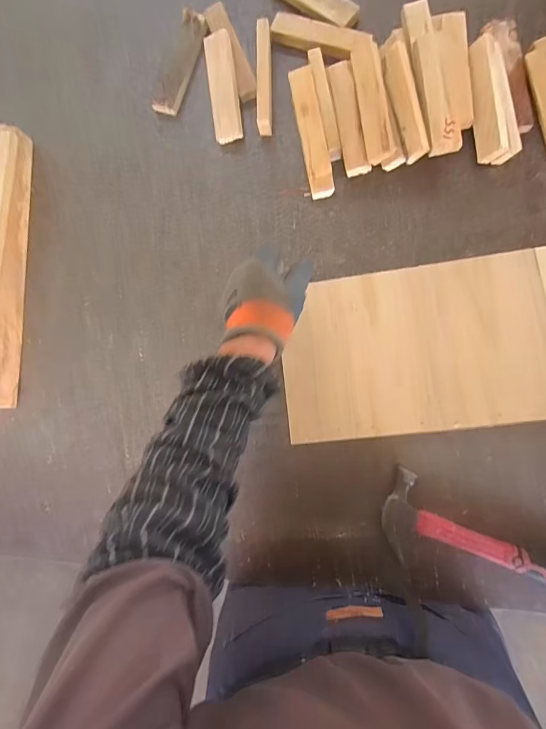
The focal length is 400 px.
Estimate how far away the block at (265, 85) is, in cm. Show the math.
Edge pixels: (264, 18), (264, 137)
True size ≈ 17.9 cm
Apparent size = 137 − 18 = 119 px
Depth = focal length × true size / apparent size = 400 × 17.9 / 119 = 60.2 cm
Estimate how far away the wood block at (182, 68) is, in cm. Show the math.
Edge pixels: (198, 11), (160, 114)
True size ≈ 17.0 cm
Apparent size = √((198 − 160)² + (114 − 11)²) = 110 px
Depth = focal length × true size / apparent size = 400 × 17.0 / 110 = 61.8 cm
